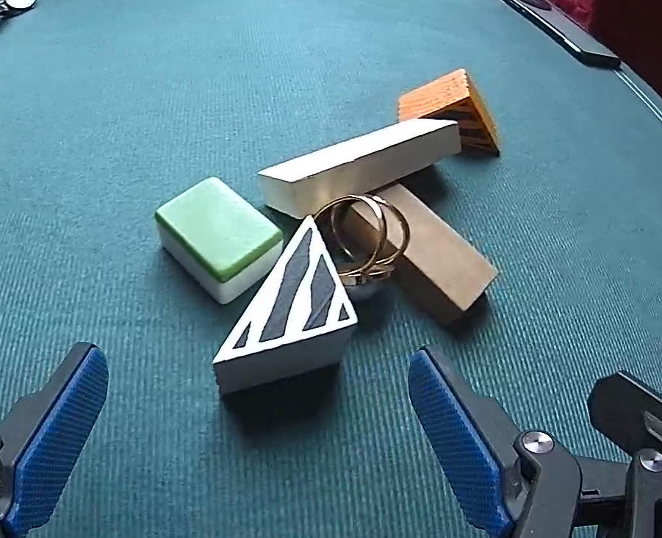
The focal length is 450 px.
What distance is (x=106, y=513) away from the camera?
4.27 inches

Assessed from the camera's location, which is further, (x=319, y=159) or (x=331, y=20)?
(x=331, y=20)

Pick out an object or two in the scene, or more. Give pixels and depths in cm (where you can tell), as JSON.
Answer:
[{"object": "long white block", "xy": [361, 165], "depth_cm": 17.0}, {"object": "gold ring", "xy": [365, 233]}, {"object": "black-and-white striped wedge", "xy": [289, 314], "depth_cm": 12.5}, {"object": "orange striped wedge", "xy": [452, 109], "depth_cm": 21.4}, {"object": "teal table mat", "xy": [33, 167], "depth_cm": 17.8}, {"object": "brown wooden block", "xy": [439, 253], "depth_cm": 16.6}]

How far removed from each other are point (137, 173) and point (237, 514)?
14.7 centimetres

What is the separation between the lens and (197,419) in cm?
13.2

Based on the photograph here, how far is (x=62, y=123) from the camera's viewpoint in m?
0.20

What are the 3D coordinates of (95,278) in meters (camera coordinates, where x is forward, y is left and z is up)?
(0.152, 0.087, -0.005)

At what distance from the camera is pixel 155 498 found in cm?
11.5

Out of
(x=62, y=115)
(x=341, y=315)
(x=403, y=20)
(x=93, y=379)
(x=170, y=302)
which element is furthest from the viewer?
(x=403, y=20)

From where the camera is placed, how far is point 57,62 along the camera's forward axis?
23.1cm

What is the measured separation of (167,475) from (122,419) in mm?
23

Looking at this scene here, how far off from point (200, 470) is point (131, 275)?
76 millimetres

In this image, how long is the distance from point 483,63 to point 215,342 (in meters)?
0.28

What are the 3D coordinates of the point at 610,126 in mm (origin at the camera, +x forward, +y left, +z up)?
(283, -218, 98)

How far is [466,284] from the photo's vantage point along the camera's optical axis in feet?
0.53

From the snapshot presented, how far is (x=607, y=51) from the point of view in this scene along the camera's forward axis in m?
0.36

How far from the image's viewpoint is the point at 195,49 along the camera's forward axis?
0.25 metres

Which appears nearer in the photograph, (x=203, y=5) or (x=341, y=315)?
(x=341, y=315)
